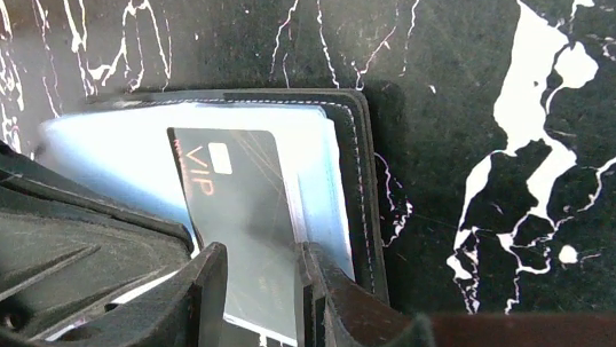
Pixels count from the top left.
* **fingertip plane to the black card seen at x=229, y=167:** 0.03 m
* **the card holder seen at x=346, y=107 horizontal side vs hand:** Right
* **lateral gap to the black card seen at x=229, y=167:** 0.01 m to the left
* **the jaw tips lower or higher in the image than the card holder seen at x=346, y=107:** Lower
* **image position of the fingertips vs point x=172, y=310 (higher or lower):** Higher
